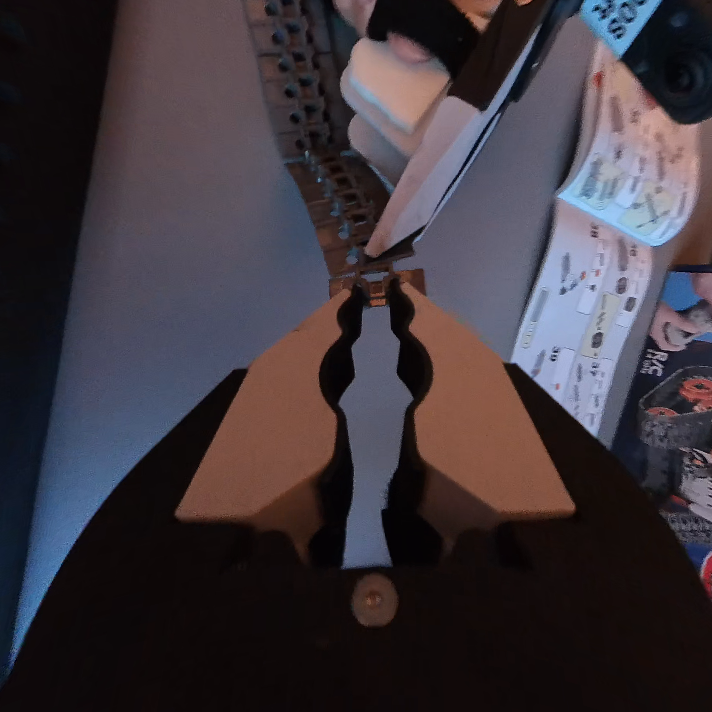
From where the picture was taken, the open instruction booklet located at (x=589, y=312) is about 30.7 centimeters away.
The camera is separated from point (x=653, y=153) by 27.3 centimeters.
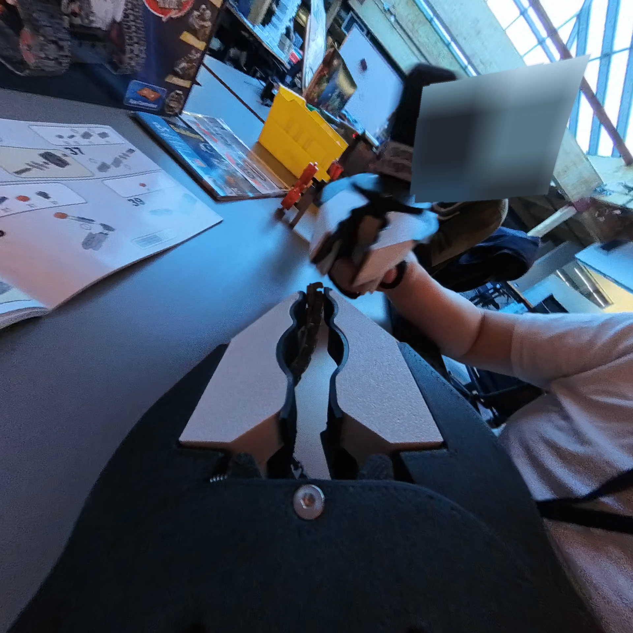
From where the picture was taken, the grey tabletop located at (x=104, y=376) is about 12.6 centimeters away.
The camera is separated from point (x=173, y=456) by 6.2 centimeters.
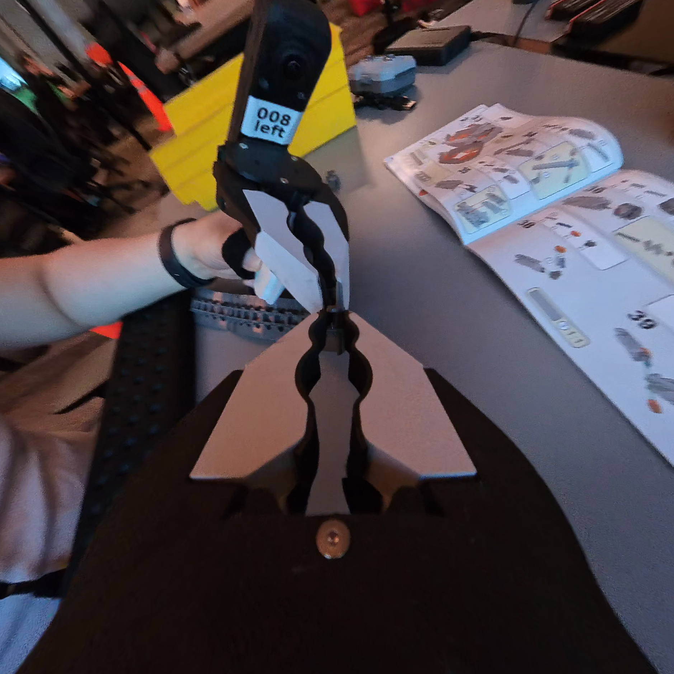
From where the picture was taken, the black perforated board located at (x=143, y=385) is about 27.1 centimeters away.
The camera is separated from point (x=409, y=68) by 39.8 centimeters.
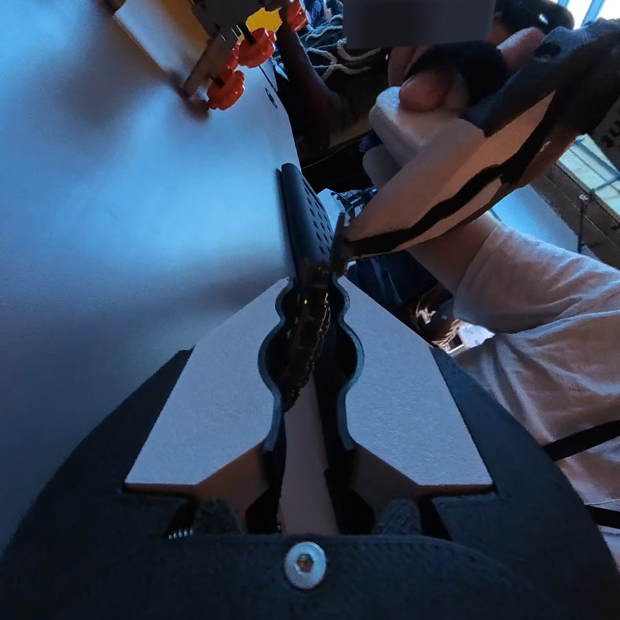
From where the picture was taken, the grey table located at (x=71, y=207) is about 13.9 centimeters away.
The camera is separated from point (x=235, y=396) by 8.2 centimeters.
